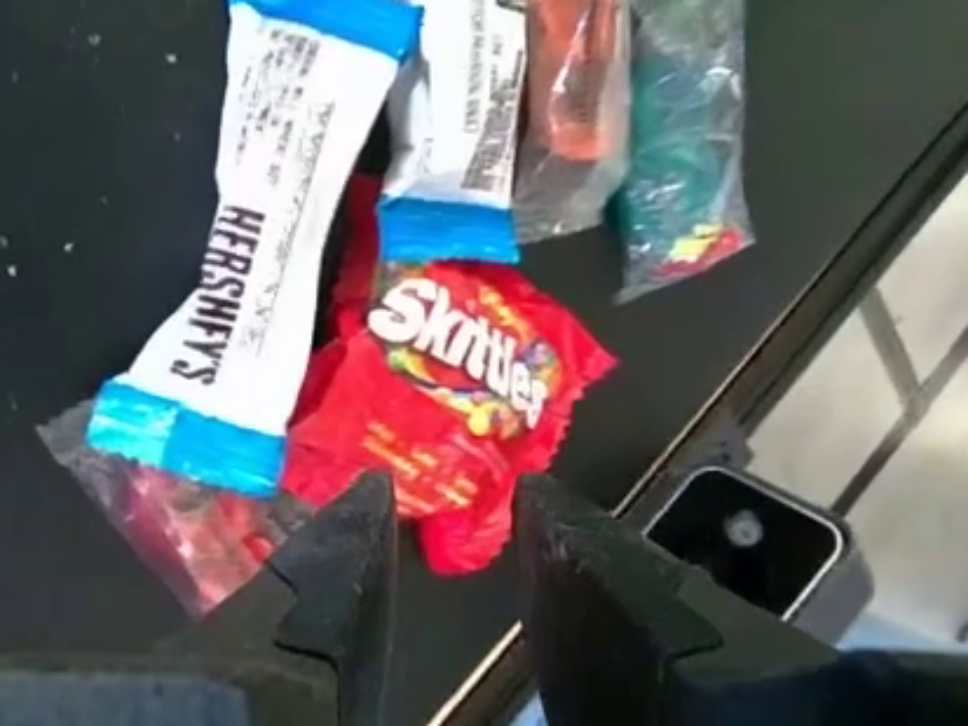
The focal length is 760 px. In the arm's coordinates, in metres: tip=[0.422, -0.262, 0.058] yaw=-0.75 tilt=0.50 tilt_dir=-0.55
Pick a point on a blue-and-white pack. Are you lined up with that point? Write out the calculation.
Blue-and-white pack: at (195, 408)
Going straight down, the gripper lands at: (348, 433)
Error right in the image ≈ -0.028 m
Error up in the image ≈ 0.008 m
Image right, in the arm's axes = (cos(yaw), sin(yaw)) = (cos(-0.75), sin(-0.75)) = (0.732, -0.682)
Image up, in the arm's axes = (-sin(yaw), cos(yaw)) = (0.682, 0.732)
Move = error right × image right + error up × image up = -0.028 × (0.732, -0.682) + 0.008 × (0.682, 0.732) = (-0.015, 0.025) m
New position = tip + move = (0.422, -0.262) + (-0.015, 0.025) = (0.407, -0.237) m
Length of the move = √((-0.015)² + 0.025²) = 0.029 m
Lined up (within 0.02 m)? 0.029 ≥ 0.02, so no
